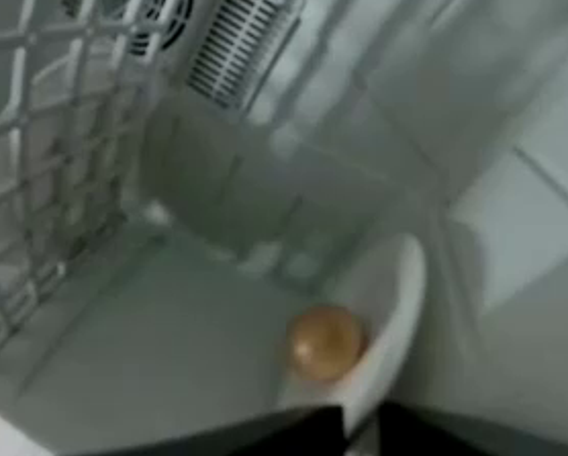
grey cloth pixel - grey cloth not found
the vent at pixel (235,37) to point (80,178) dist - 5.3 inches
